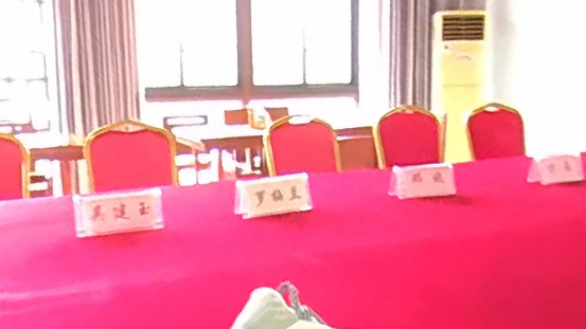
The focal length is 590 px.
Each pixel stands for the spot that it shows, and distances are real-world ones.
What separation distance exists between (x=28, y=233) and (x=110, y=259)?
386 millimetres

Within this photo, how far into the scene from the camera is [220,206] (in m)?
1.89

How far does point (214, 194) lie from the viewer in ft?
6.60

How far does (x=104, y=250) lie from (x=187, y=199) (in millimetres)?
642

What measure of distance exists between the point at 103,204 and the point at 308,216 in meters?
0.58

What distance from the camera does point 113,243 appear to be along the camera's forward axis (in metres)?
1.44

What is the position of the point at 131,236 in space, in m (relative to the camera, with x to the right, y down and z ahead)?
(-0.405, 0.181, 1.492)

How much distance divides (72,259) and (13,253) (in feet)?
0.56

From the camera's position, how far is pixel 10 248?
4.667 feet

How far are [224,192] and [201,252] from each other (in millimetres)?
666

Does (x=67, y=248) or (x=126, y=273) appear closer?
(x=126, y=273)

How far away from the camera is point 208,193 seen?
81.08 inches

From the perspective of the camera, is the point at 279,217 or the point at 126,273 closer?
the point at 126,273

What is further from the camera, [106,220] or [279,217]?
[279,217]

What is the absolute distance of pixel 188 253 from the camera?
1339mm

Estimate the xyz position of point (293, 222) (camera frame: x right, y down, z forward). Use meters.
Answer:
(0.000, 0.171, 1.740)

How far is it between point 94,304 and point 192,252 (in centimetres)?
36.0

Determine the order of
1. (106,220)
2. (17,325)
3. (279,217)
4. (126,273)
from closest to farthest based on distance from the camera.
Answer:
1. (17,325)
2. (126,273)
3. (106,220)
4. (279,217)

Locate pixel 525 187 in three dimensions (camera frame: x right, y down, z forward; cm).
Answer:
(93.5, 9.4, 238.8)

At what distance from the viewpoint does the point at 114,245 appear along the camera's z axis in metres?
1.42

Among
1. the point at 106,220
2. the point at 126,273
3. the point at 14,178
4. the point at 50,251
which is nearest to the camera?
the point at 126,273

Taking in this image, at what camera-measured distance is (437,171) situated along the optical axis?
200.9cm

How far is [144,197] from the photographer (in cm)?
163.3
